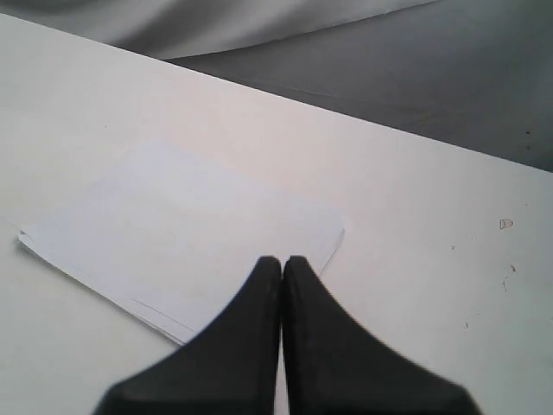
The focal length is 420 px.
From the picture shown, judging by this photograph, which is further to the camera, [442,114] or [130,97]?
[442,114]

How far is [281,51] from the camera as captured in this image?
3.145ft

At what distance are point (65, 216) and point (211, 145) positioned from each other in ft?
0.689

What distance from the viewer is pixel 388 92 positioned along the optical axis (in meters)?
0.919

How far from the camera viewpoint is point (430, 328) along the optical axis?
0.412 metres

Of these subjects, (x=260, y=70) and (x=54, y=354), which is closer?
(x=54, y=354)

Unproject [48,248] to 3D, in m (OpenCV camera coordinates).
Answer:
(-0.244, 0.062, 0.463)

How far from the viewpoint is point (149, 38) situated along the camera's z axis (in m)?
1.049

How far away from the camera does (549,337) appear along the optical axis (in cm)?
40.8

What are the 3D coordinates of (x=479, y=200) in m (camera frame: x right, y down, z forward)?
(0.258, 0.012, 0.544)

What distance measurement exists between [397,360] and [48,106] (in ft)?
2.361

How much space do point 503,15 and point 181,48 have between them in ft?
2.283

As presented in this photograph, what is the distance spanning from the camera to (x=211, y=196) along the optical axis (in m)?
0.530

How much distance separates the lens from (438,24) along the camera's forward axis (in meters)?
0.787

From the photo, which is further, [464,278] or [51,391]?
[464,278]

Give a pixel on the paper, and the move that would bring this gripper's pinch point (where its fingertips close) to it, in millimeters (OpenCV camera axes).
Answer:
[174, 228], offset (-119, 10, 370)

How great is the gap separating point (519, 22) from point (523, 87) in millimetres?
125

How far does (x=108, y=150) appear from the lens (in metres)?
0.591
